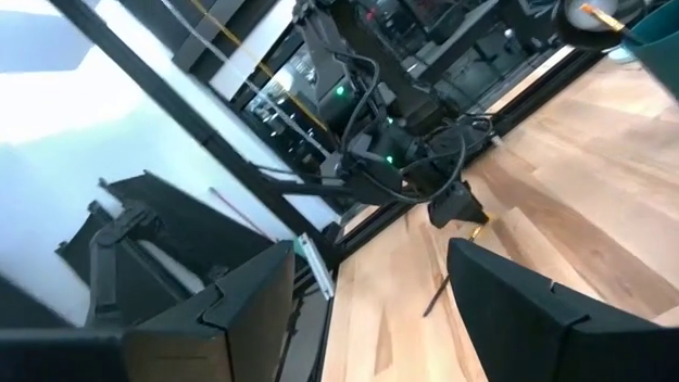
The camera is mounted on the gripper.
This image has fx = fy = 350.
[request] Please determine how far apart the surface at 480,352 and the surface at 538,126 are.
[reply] about 60.1 cm
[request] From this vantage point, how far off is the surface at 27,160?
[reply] about 279.2 cm
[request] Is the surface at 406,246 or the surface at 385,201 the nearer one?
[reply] the surface at 385,201
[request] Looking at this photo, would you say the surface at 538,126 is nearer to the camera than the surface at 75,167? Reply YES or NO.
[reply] YES
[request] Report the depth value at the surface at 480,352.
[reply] about 8.6 cm
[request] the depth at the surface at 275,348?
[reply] about 8.5 cm
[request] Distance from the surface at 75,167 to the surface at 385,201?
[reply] about 338.2 cm
